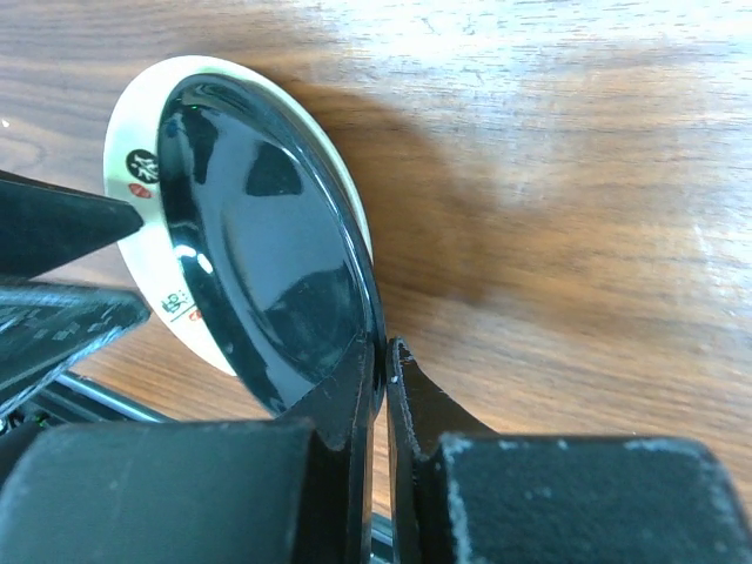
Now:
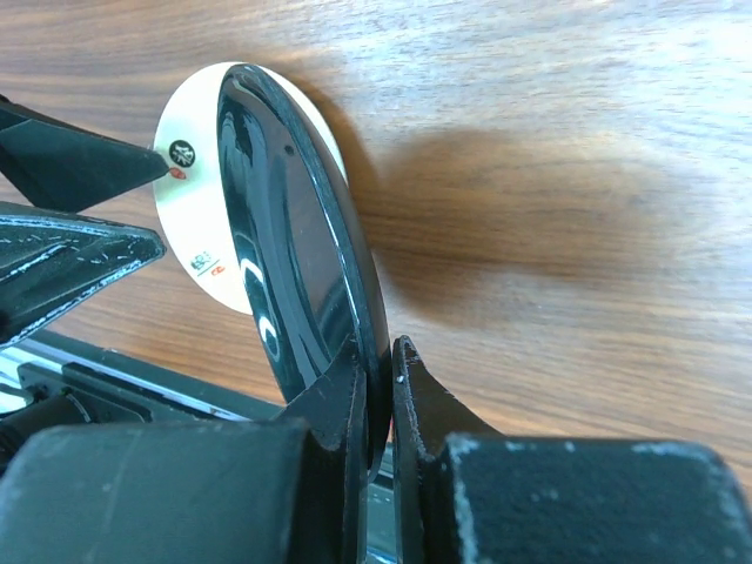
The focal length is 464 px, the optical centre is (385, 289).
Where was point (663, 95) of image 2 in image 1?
out of view
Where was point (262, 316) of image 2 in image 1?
hidden
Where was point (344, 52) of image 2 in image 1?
[374, 60]
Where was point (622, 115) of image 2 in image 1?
out of view
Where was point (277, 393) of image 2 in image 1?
hidden
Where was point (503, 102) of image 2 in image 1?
[620, 163]
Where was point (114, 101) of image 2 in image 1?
[56, 95]
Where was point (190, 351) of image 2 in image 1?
[177, 397]
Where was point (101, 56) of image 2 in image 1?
[31, 32]
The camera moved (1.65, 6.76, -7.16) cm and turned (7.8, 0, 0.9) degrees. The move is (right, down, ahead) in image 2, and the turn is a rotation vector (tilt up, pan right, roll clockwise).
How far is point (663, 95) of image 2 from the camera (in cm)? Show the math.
In image 1: out of view, so can't triangulate
Depth ≈ 19.0 cm
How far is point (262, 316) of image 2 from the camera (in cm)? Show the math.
In image 1: hidden, so can't triangulate
Depth ≈ 20.7 cm
